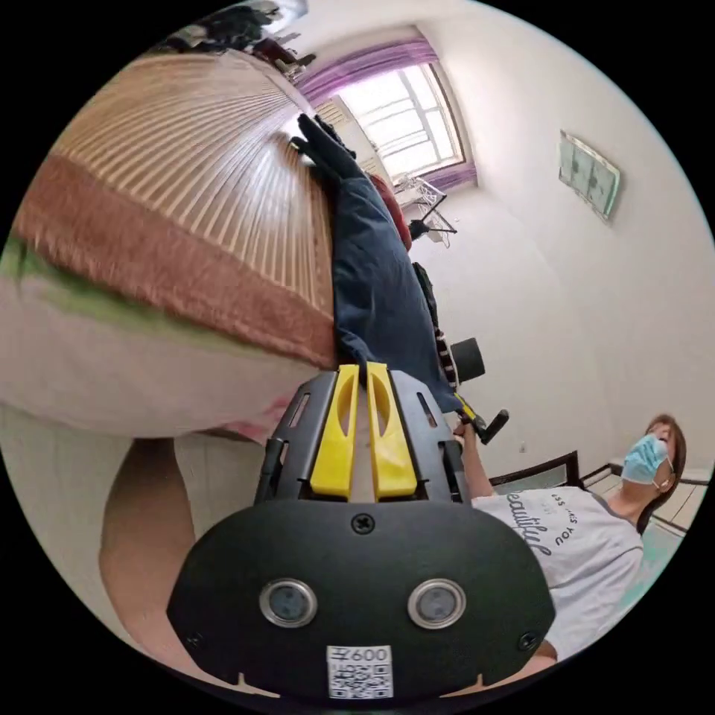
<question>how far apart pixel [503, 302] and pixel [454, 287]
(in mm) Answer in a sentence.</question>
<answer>In the real scene, pixel [503, 302] and pixel [454, 287] are separated by 874 millimeters, point to point.</answer>
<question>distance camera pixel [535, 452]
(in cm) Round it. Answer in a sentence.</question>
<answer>The distance from the camera to pixel [535, 452] is 232 centimeters.</answer>
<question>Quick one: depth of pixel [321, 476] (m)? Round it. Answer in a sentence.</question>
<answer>The range from the camera to pixel [321, 476] is 0.06 meters.</answer>
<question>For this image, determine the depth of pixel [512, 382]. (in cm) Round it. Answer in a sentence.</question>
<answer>The distance between the lens and pixel [512, 382] is 266 centimeters.</answer>
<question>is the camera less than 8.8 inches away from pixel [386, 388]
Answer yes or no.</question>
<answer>yes</answer>
